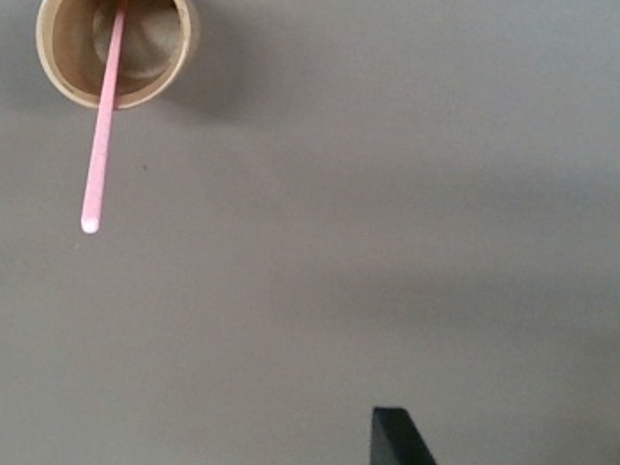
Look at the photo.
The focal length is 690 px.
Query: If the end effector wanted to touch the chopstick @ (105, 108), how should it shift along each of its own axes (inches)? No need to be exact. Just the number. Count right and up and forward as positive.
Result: -2, 3, 8
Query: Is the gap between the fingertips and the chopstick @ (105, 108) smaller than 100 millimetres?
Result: No
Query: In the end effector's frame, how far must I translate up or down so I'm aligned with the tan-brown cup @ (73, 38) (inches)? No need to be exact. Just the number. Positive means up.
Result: 4
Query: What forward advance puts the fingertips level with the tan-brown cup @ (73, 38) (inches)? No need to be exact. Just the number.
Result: 11
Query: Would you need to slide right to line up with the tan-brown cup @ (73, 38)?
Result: No
